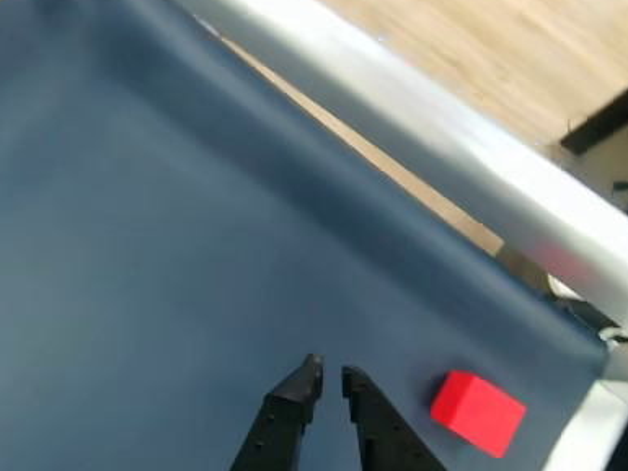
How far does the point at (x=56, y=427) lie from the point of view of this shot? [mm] Approx. 205 millimeters
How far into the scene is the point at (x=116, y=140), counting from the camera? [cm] Approx. 25.1 centimeters
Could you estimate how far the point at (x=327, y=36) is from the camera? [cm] Approx. 18.7 centimeters
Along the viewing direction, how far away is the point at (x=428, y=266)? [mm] Approx. 258 millimeters
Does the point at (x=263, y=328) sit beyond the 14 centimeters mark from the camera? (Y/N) Y
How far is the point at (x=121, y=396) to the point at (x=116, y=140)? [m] Approx. 0.151 meters
